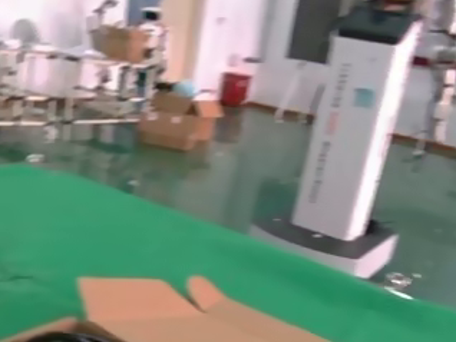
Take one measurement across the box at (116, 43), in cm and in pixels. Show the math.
Actual span ≈ 48.8 cm
Opposite edges: (93, 42), (144, 46)
Apparent span = √((144 - 93)² + (46 - 42)²) = 51 px
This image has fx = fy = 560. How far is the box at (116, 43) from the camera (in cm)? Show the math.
Distance = focal length × actual span / apparent span = 560 × 48.8 / 51 = 535.8 cm
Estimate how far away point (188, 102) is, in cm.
531.3
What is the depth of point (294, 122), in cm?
701.6
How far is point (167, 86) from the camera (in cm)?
561.8
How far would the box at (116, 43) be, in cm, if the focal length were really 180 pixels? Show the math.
Distance = focal length × actual span / apparent span = 180 × 48.8 / 51 = 172.2 cm
